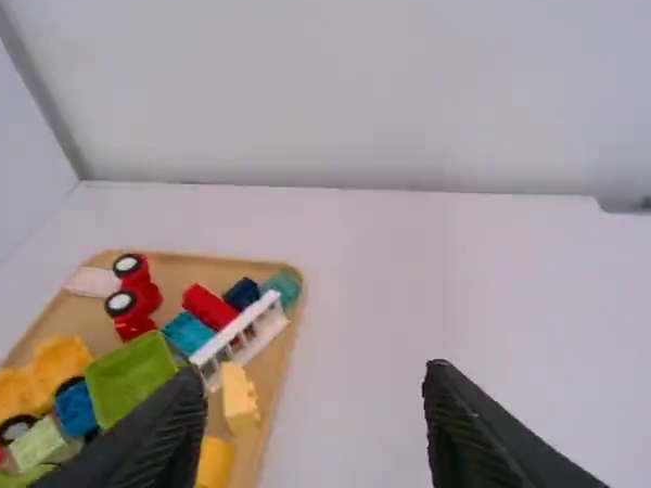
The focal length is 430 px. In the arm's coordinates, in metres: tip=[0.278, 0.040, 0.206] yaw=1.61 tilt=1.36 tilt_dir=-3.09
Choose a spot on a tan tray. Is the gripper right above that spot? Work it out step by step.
Tan tray: at (71, 319)
Going straight down, the gripper lands: below the image
Gap right in the image ≈ -0.276 m
Gap up in the image ≈ 0.236 m
Image right, in the arm's axes = (cos(yaw), sin(yaw)) = (cos(1.61), sin(1.61)) = (-0.039, 0.999)
Image up, in the arm's axes = (-sin(yaw), cos(yaw)) = (-0.999, -0.039)
Move = gap right × image right + gap up × image up = -0.276 × (-0.039, 0.999) + 0.236 × (-0.999, -0.039) = (-0.225, -0.285) m
New position = tip + move = (0.278, 0.040) + (-0.225, -0.285) = (0.053, -0.245) m
Length of the move = √((-0.225)² + (-0.285)²) = 0.363 m
Lined up (within 0.02 m)? 0.363 ≥ 0.02, so no
